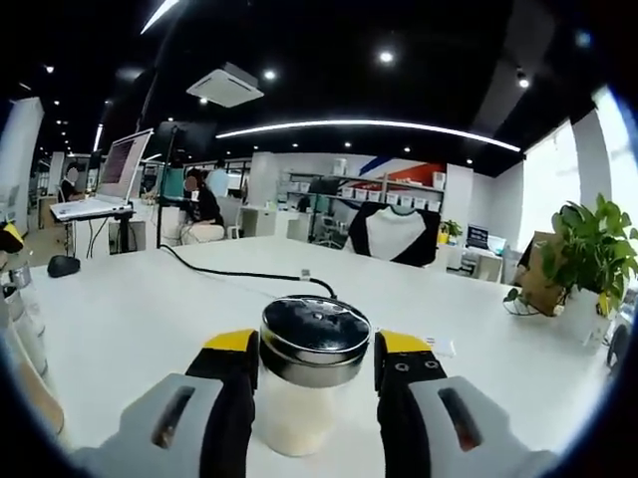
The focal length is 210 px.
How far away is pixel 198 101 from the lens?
286.3 cm

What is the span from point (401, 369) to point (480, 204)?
5.250 metres

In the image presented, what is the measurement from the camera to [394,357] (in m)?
0.074

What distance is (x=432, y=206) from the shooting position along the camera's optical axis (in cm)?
416.9

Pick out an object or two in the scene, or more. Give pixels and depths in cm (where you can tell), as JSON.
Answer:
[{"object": "white table", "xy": [150, 309], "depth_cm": 23.3}, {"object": "black cable", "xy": [246, 274]}, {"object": "potted plant", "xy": [586, 261]}, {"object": "seasoning bottle", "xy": [304, 413], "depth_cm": 14.0}, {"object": "mouse", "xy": [62, 266]}]

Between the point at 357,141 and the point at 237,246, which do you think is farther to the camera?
the point at 357,141

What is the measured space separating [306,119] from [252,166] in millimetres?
1934

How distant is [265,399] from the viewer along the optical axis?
0.150 metres

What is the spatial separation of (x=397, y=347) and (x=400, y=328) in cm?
27.7

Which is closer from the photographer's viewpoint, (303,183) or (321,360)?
(321,360)

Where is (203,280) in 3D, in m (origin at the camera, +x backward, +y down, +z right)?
(-0.387, 0.086, -0.232)

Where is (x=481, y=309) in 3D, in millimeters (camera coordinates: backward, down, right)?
(-400, 184, 431)

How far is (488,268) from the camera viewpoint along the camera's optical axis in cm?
219.3

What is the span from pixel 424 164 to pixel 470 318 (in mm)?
5012

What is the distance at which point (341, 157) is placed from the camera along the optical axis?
5.156 metres

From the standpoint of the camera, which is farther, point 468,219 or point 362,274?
point 468,219

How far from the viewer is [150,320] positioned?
0.687 feet

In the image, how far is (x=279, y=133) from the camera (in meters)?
5.075
